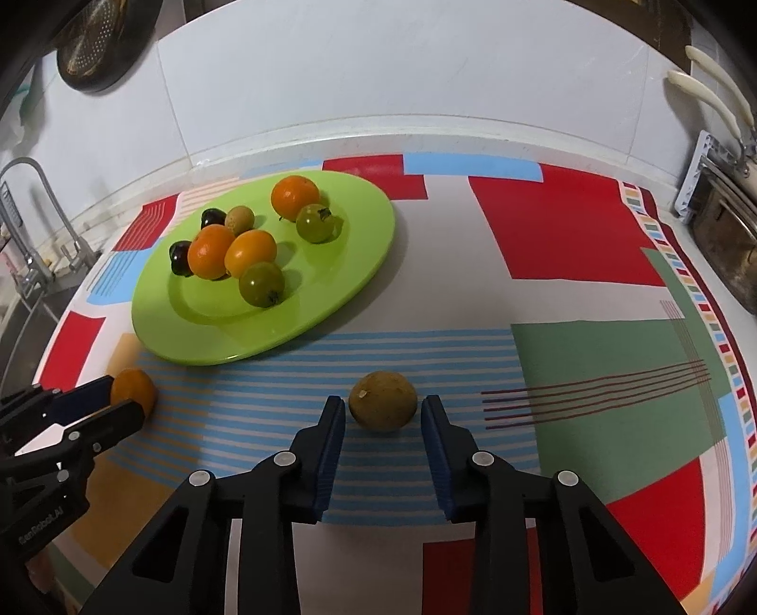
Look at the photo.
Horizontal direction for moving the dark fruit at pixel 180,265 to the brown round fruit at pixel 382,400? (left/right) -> right
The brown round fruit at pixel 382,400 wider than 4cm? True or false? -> False
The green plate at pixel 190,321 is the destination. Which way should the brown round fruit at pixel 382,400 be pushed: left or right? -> left
